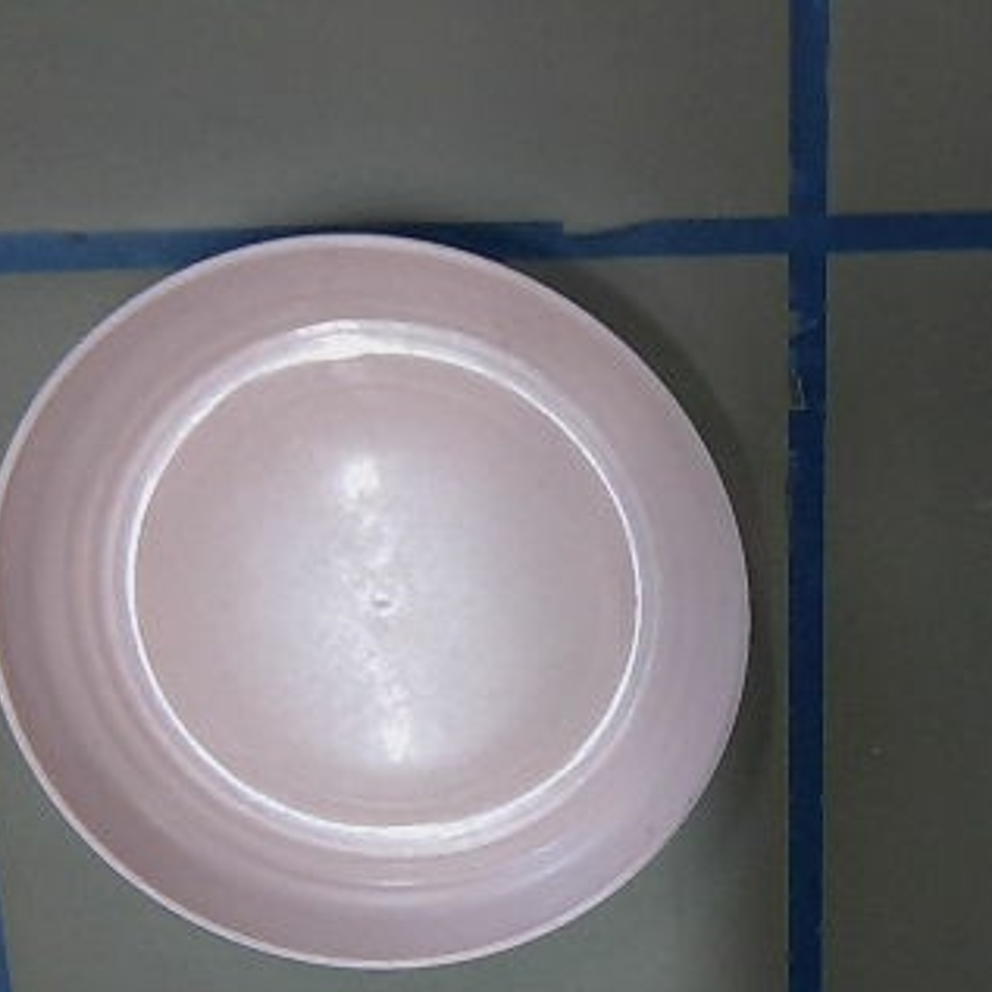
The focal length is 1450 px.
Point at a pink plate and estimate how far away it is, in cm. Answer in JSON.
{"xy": [367, 571], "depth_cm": 39.2}
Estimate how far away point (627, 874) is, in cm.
40.7
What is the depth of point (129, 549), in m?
0.388
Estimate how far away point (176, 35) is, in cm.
36.3
